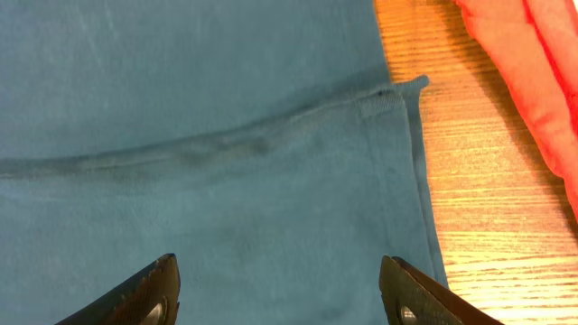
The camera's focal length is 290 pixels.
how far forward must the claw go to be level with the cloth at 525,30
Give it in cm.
10.4
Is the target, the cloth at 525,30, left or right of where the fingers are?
right
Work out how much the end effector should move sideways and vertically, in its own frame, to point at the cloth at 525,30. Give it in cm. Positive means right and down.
(13.1, -7.1)
